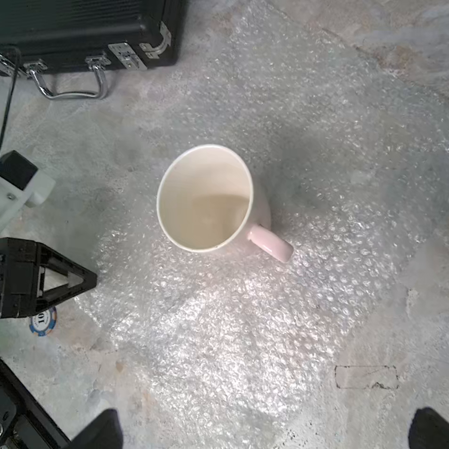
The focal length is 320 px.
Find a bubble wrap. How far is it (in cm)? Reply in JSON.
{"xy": [228, 329], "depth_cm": 33.1}
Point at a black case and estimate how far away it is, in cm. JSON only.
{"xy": [74, 15], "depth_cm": 37.5}
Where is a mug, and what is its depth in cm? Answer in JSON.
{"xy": [200, 194], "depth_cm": 30.2}
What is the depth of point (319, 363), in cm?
30.4
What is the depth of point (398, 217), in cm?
30.8
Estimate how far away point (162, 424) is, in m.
0.33
